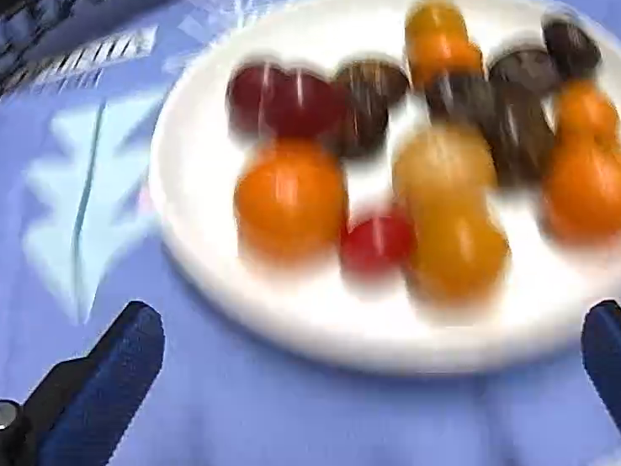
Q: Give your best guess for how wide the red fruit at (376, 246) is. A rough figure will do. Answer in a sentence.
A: A grasp on the red fruit at (376, 246) requires a jaw opening of about 3 cm.
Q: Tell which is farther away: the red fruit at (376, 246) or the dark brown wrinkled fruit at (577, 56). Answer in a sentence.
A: Of the two, the red fruit at (376, 246) and the dark brown wrinkled fruit at (577, 56), the farther is the dark brown wrinkled fruit.
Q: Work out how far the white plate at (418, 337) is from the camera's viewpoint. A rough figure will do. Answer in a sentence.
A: The white plate at (418, 337) lies at roughly 16 cm from the camera.
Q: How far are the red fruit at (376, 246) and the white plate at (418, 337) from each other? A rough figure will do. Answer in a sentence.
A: The red fruit at (376, 246) and the white plate at (418, 337) sit about 4 cm from each other.
